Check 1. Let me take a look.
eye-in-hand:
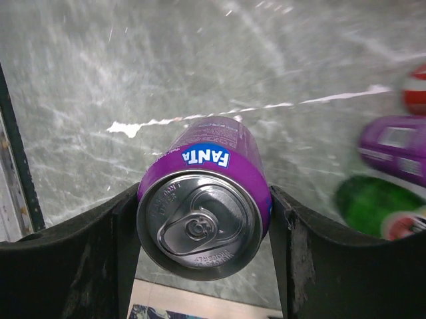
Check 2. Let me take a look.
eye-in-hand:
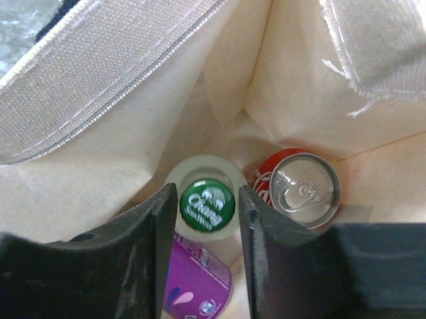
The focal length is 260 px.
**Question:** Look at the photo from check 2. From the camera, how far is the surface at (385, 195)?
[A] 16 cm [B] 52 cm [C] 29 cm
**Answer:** A

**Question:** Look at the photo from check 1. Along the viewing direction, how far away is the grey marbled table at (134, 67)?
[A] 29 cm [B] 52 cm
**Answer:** A

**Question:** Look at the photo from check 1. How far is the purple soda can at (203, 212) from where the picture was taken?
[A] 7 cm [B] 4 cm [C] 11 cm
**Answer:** C

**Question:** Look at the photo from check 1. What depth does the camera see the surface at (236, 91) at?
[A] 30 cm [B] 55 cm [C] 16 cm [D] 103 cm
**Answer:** A

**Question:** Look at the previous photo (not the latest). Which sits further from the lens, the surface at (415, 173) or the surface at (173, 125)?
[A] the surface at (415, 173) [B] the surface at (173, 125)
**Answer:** B

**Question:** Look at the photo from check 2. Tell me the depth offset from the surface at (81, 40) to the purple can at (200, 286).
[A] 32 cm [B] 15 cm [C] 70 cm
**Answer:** B

